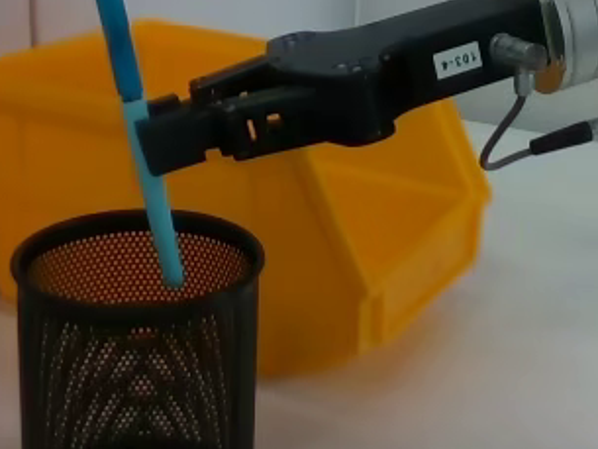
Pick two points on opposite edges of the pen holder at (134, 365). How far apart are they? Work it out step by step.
Physical span ≈ 7.5 cm
Edge pixels: (22, 398), (253, 398)
Span in pixels = 253 − 22 = 231 px
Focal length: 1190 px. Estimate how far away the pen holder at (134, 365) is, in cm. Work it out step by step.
Depth = focal length × physical span / span in pixels = 1190 × 7.5 / 231 = 38.6 cm
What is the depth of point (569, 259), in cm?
69.7
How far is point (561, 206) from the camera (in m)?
0.78
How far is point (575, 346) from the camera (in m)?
0.59
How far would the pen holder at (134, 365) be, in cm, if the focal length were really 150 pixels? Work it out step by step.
Depth = focal length × physical span / span in pixels = 150 × 7.5 / 231 = 4.9 cm
